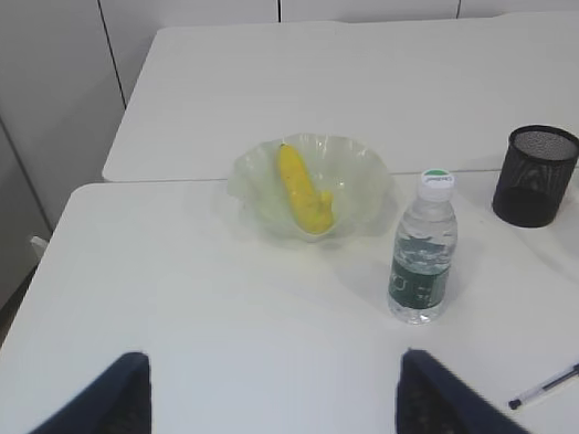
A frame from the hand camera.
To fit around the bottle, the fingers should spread 56 mm.
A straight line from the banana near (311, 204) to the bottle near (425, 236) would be 194 mm long.
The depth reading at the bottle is 527 mm.
